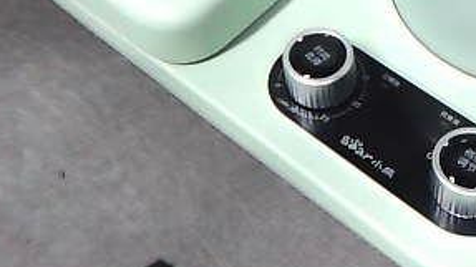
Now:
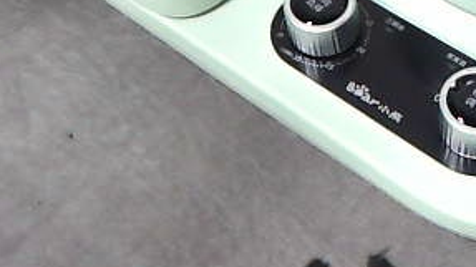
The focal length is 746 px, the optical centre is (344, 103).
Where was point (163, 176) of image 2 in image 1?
[153, 219]
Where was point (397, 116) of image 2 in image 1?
[389, 172]
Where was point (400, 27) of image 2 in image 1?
[396, 83]
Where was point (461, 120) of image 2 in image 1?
[453, 179]
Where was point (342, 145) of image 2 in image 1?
[334, 198]
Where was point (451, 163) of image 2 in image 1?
[441, 221]
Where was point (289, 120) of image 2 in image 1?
[282, 170]
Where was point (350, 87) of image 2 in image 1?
[345, 140]
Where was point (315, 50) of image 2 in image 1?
[312, 102]
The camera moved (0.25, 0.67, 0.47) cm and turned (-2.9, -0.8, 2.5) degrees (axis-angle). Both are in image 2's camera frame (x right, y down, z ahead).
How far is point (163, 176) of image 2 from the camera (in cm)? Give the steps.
Match in image 1: (153, 219)
Lens distortion: small
With the camera's turn undone = (153, 219) rotated by (2.9, 0.8, -2.5) degrees = (170, 188)
Shift in y = 188 - 176 = 12 px
Pixels from centre = 188 - 103 = 85 px
Depth = (focal length * move down - pixels from centre * move ahead) / shift = (746 * 0.67 - 85 * 0.47) / 12 = (499.82 - 39.95) / 12 = 459.87 / 12 = 38.3 cm
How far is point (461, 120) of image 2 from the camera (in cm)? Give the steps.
Match in image 1: (453, 179)
Lens distortion: small
With the camera's turn undone = (453, 179) rotated by (2.9, 0.8, -2.5) degrees = (466, 136)
Shift in y = 136 - 120 = 16 px
Pixels from centre = 136 - 103 = 33 px
Depth = (focal length * move down - pixels from centre * move ahead) / shift = (746 * 0.67 - 33 * 0.47) / 16 = (499.82 - 15.51) / 16 = 484.31 / 16 = 30.3 cm
